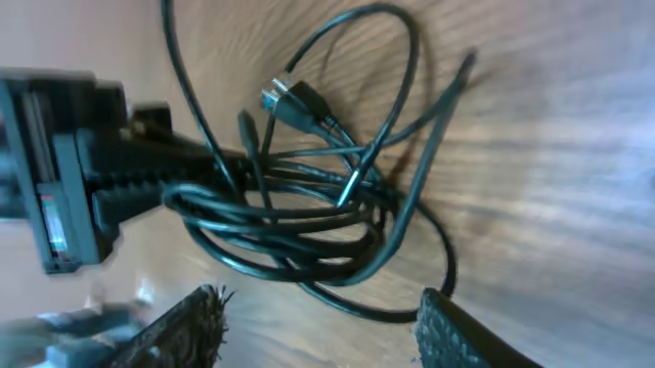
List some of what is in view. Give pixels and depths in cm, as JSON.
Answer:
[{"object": "silvery plug", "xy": [292, 97], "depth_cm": 21.2}]

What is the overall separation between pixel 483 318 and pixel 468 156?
0.075 meters

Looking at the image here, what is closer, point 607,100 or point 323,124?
point 607,100

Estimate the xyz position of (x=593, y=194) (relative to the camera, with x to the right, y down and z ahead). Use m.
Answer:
(0.097, 0.005, 0.119)

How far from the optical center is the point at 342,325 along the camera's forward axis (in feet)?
0.763

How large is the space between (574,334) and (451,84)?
11.7 centimetres

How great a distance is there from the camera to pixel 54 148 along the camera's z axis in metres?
0.154

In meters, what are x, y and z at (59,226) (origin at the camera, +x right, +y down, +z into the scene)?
(-0.127, 0.021, 0.158)

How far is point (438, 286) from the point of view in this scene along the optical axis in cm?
17.1

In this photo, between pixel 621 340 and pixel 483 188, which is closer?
pixel 621 340

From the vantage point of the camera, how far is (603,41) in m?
0.116

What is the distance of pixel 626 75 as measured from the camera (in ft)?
0.365

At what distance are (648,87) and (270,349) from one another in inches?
12.97

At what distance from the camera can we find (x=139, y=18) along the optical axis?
0.738 meters

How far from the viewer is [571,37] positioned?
12.3 centimetres

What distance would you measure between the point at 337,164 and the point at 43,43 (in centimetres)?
77.1

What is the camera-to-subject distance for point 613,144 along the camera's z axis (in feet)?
0.374

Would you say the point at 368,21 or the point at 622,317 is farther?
the point at 368,21
